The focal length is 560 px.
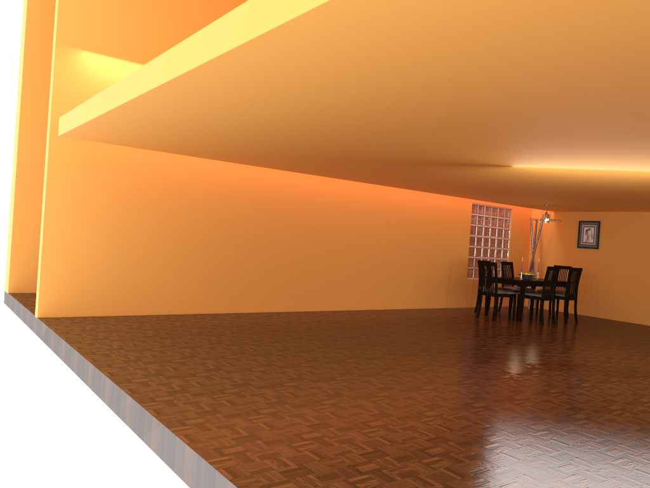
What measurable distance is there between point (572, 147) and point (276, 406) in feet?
8.78

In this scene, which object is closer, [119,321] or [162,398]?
[162,398]

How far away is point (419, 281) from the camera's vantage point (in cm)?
856

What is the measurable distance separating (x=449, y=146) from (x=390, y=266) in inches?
161

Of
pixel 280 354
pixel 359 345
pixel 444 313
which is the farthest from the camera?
pixel 444 313

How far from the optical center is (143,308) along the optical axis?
19.9ft

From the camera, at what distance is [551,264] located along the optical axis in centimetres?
983

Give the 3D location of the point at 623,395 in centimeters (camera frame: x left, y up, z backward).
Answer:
(-211, -107, -398)

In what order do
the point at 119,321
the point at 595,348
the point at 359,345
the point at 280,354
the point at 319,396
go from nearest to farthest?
1. the point at 319,396
2. the point at 280,354
3. the point at 359,345
4. the point at 119,321
5. the point at 595,348

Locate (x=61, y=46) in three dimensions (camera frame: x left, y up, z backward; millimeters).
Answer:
(2558, 1918, -5461)

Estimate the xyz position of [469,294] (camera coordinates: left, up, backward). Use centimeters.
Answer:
(-238, -83, -926)

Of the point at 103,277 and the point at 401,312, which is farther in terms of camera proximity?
the point at 401,312

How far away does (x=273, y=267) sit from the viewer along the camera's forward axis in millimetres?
7003

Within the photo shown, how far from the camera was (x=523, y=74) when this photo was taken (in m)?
2.40

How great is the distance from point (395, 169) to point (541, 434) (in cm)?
334

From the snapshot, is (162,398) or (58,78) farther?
(58,78)

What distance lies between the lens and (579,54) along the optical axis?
2118 millimetres

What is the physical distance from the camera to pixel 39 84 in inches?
282

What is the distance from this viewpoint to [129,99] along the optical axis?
3.43 meters

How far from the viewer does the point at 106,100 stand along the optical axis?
3.86m

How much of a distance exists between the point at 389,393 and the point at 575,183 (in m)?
3.50

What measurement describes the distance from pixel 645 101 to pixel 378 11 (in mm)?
1582

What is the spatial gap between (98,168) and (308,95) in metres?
3.50
